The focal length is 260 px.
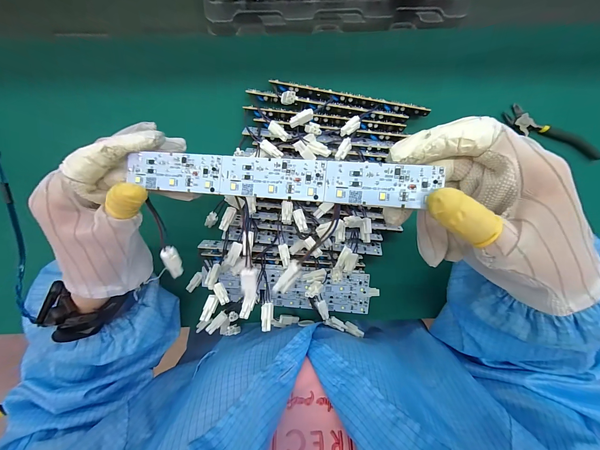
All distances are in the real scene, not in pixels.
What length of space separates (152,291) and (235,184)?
16.8 centimetres

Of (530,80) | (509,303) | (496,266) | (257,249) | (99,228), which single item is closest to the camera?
(496,266)

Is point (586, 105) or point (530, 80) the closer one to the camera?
point (586, 105)

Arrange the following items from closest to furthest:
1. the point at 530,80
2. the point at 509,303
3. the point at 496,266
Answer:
the point at 496,266 < the point at 509,303 < the point at 530,80

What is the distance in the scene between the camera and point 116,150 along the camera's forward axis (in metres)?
0.162

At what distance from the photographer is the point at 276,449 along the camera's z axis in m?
0.181

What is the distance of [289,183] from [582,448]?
0.300 m

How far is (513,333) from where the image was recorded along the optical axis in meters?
0.194

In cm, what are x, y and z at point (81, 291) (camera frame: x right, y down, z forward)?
(-16.5, 5.1, 19.6)

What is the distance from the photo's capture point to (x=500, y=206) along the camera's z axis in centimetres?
14.3

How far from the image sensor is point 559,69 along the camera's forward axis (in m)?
0.546

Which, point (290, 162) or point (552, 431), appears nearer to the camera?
point (290, 162)

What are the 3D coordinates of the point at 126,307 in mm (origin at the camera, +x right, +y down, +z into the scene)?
(-165, 79, 248)

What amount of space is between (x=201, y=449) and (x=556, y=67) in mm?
859

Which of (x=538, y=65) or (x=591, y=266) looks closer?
(x=591, y=266)

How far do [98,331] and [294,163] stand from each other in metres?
0.232

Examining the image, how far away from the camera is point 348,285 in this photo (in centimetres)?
30.2

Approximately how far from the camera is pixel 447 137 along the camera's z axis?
5.30 inches

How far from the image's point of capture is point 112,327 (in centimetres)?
23.8

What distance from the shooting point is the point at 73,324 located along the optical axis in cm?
20.3

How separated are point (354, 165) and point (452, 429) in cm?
23.9

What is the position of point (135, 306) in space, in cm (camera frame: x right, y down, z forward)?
(-15.7, 7.8, 24.9)

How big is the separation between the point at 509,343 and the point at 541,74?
2.114 feet
